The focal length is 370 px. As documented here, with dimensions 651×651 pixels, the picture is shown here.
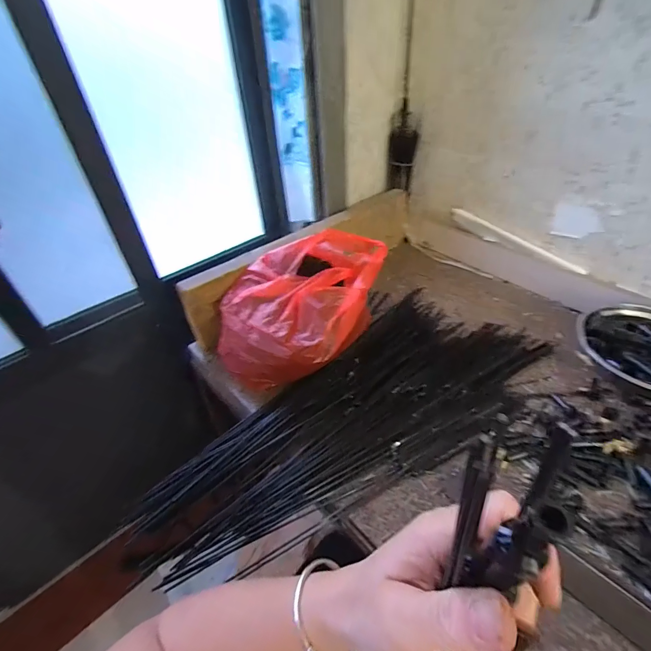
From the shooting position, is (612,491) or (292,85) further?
(292,85)

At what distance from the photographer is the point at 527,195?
29.14 inches

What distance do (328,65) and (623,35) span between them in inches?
17.53

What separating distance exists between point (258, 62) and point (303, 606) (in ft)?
3.229

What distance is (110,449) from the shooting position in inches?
50.60

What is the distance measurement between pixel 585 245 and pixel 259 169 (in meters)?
0.769

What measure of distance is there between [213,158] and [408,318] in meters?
0.682

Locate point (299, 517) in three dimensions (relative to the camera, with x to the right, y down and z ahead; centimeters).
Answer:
(-3.3, 24.2, 46.3)

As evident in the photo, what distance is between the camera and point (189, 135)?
0.884 m

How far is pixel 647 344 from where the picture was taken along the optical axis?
551 mm

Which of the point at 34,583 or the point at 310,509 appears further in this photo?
the point at 34,583

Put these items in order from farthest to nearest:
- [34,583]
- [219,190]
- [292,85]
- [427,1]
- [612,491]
[34,583]
[219,190]
[292,85]
[427,1]
[612,491]

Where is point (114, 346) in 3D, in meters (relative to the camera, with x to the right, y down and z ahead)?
(-0.603, 0.061, 1.052)

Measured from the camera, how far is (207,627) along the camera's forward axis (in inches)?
10.46

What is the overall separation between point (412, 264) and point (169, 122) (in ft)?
2.083

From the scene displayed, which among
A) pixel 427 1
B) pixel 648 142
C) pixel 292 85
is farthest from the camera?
pixel 292 85

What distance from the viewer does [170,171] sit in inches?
33.66

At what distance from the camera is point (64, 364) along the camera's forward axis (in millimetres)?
955

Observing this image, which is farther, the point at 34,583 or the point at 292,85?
the point at 34,583

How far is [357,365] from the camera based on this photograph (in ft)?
1.977

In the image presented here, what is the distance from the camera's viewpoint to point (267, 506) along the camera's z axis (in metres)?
0.470

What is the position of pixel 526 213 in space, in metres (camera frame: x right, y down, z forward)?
(0.413, -0.230, 0.757)

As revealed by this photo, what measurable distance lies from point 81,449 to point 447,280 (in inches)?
48.76
